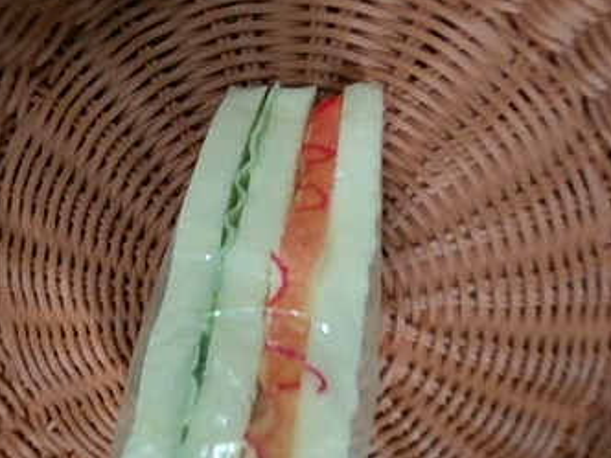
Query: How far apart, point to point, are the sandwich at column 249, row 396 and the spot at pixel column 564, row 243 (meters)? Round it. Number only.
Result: 0.12
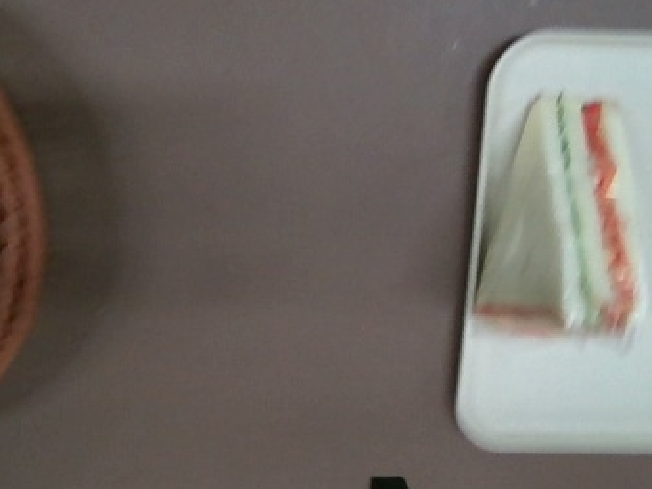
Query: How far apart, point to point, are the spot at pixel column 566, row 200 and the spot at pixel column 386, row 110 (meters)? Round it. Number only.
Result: 0.11
